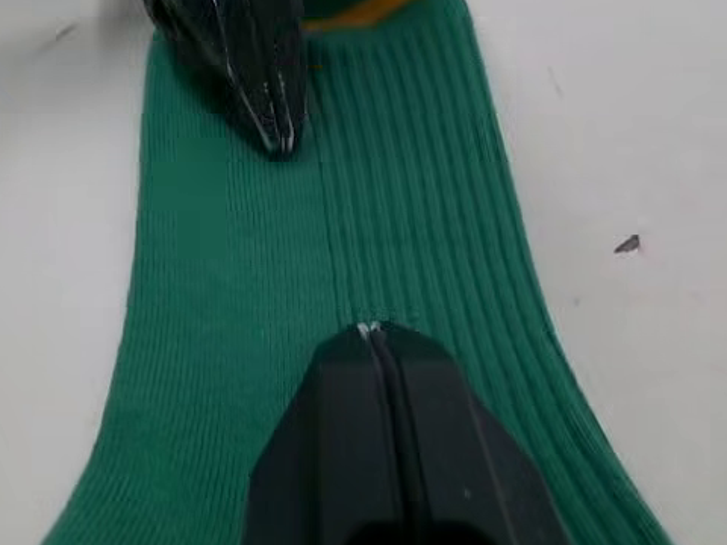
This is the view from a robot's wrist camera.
The estimated depth of the surface at (453, 407) from the camera is 6.9cm.
By my estimate, the surface at (509, 250) is 11.1cm from the camera.
The surface at (370, 453) sits 6.2cm from the camera.
The picture puts the surface at (397, 62) at a depth of 13.4cm.
From the lens, the surface at (503, 311) is about 10.4cm away.
The estimated depth of the surface at (388, 149) from the camera is 12.3cm.
